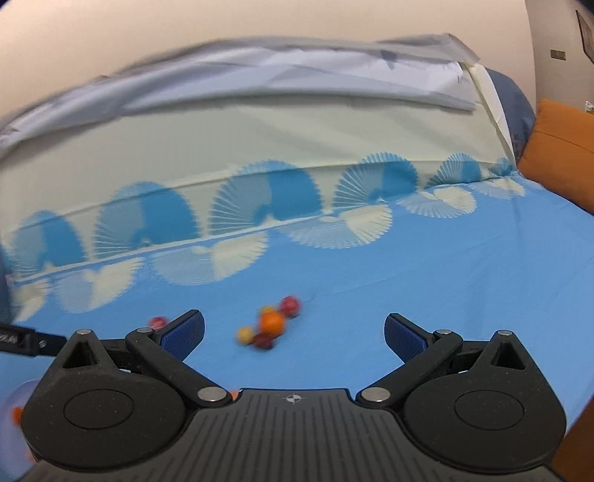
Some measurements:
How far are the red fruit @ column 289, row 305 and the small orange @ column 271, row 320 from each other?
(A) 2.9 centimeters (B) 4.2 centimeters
B
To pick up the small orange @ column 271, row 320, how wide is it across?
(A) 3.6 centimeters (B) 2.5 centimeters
A
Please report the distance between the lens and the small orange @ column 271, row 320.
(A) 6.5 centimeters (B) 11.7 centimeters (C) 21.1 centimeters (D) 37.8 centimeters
D
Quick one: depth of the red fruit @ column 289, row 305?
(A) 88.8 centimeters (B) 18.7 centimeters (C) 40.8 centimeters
C
